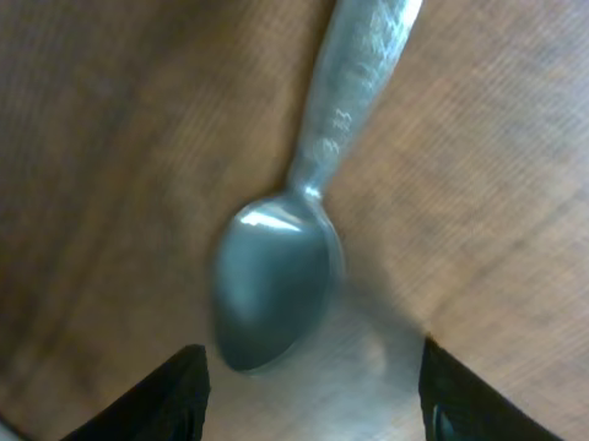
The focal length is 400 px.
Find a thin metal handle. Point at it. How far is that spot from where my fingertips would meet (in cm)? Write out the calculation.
Where the fingertips would meet: pixel (308, 365), depth ≈ 9.5 cm
Thin metal handle: pixel (371, 23), depth ≈ 7.2 cm
Forward = object depth - fingertip depth = 7.2 - 9.5 = -2.3 cm
Right of the fingertips ≈ 1.1 cm
Down from the fingertips ≈ -7.0 cm
Straight-line distance = √(forward² + right² + down²) = √((-2.3)² + 1.1² + (-7.0)²) = 7.4 cm
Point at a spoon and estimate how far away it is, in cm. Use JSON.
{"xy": [279, 263], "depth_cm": 9.5}
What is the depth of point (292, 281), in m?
0.096
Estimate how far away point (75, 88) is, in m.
0.091
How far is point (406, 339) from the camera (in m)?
0.094
